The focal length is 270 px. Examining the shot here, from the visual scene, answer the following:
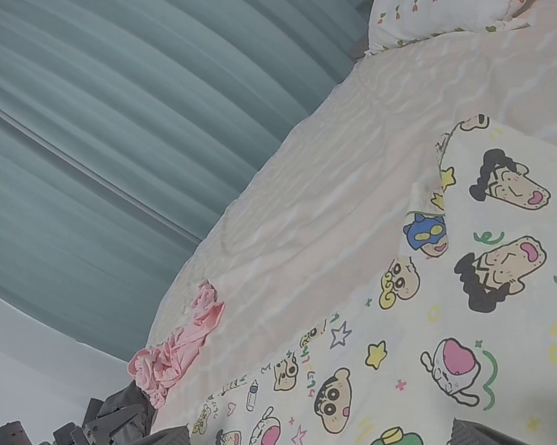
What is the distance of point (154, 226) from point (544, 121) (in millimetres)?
1761

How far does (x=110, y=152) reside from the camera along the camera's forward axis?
1.434 metres

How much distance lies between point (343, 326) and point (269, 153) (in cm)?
133.5

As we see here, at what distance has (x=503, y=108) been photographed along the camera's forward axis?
9.72 inches

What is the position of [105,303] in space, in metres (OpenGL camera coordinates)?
(-1.346, -0.547, -1.894)

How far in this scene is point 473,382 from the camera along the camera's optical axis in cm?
11.4

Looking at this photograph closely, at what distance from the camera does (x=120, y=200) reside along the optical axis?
1553 mm

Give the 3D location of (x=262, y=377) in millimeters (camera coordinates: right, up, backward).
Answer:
(-22, -179, -289)

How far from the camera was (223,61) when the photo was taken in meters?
1.282

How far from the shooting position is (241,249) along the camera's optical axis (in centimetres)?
70.6

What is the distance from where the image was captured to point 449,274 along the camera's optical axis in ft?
0.559

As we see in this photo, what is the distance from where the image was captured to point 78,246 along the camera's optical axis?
166.6 cm

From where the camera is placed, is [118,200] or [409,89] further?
[118,200]

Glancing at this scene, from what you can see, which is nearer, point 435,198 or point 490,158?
point 490,158

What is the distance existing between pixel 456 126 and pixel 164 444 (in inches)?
11.62

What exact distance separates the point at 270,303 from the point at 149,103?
4.452 feet

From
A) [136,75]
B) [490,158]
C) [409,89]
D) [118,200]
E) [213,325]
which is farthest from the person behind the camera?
[118,200]

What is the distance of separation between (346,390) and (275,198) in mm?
585

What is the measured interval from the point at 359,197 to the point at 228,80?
1.202 m

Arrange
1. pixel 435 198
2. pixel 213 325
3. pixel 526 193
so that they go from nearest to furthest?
pixel 526 193, pixel 435 198, pixel 213 325

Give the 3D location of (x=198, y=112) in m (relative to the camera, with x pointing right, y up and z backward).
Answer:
(-0.400, 0.559, -1.381)

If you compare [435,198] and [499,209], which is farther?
[435,198]

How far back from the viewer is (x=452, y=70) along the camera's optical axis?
39.4 cm
